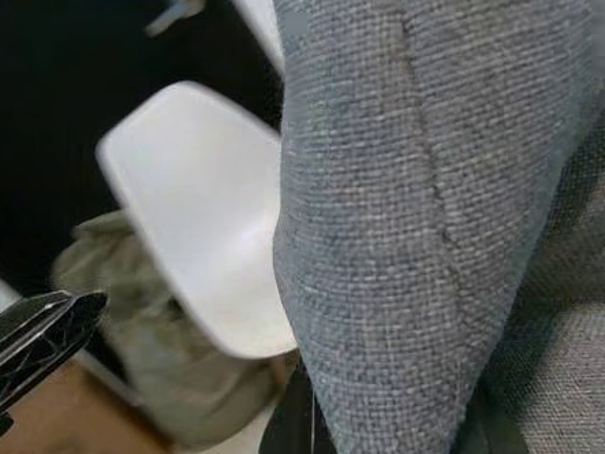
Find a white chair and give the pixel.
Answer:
[198,218]

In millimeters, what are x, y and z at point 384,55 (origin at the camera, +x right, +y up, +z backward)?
(9, 19, -63)

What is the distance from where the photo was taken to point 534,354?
10.3 centimetres

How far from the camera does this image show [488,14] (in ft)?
0.200

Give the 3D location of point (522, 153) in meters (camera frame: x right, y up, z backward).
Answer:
(0.025, 0.008, -0.062)

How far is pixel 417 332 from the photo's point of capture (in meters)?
0.061

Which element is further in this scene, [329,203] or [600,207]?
[600,207]

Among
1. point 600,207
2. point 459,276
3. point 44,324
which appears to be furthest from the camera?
point 44,324

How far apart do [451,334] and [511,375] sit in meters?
0.048

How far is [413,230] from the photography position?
61 mm

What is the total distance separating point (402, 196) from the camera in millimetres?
62

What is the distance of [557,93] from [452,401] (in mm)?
38

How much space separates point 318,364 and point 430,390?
14 mm

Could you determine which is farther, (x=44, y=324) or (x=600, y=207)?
(x=44, y=324)

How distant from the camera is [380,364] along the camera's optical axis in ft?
0.203

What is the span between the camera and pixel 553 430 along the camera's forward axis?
9.4 cm

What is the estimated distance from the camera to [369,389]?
63 mm
